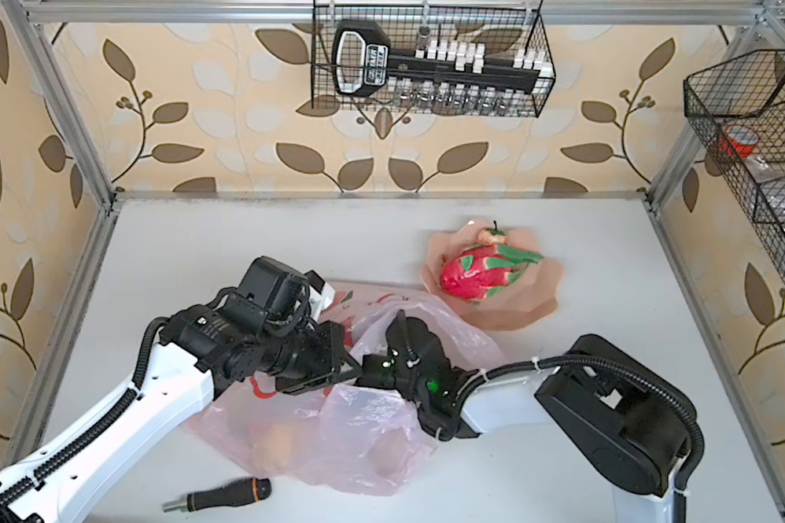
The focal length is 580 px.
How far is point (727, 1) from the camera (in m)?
0.927
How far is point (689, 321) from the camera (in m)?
1.032
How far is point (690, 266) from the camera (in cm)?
116.2
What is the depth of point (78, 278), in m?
1.160
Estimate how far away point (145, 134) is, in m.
1.159
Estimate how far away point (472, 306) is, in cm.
103.8
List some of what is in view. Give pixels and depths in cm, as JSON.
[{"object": "black socket set holder", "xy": [366, 61], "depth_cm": 85.6}, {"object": "black orange screwdriver", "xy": [253, 490], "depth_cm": 81.9}]
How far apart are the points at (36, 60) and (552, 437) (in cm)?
98.2
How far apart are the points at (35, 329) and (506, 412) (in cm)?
78.7
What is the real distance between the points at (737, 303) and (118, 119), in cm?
118.3
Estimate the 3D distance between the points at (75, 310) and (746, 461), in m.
1.158
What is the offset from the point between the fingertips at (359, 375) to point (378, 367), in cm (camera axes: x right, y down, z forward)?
2.9, 0.0, 5.1
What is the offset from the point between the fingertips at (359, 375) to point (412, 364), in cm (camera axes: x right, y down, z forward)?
6.6, -2.1, -3.6
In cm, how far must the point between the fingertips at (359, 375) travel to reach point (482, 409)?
16.4
